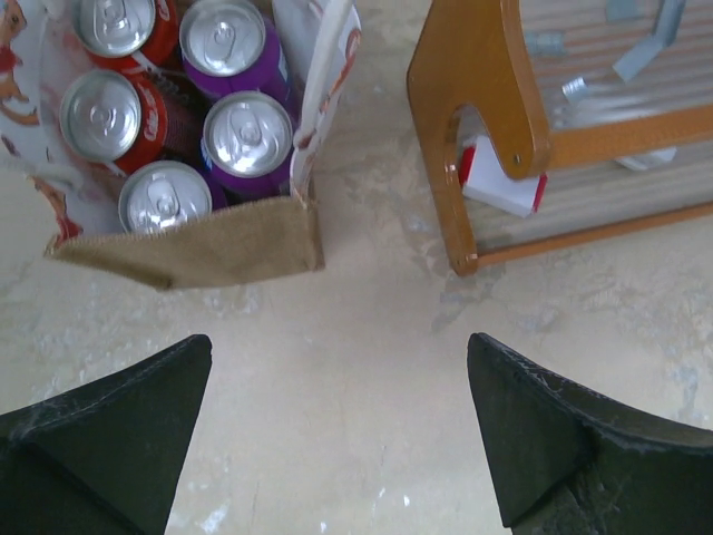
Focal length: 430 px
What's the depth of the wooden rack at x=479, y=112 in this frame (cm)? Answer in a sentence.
The estimated depth of the wooden rack at x=479, y=112 from the camera is 26.7 cm.
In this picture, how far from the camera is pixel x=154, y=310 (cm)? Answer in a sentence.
From the lens, pixel x=154, y=310 is about 35.6 cm away.
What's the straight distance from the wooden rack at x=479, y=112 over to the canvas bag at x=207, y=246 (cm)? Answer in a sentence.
Taking depth into account, the wooden rack at x=479, y=112 and the canvas bag at x=207, y=246 are 18.5 cm apart.
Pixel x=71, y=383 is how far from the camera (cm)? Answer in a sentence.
Pixel x=71, y=383 lies at roughly 34.3 cm from the camera.
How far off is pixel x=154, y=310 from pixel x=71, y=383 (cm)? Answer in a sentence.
Pixel x=154, y=310 lies at a distance from pixel x=71, y=383 of about 8.5 cm.
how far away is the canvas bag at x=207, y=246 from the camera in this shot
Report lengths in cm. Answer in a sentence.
The canvas bag at x=207, y=246 lies at roughly 25.6 cm from the camera.
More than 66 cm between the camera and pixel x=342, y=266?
Nope
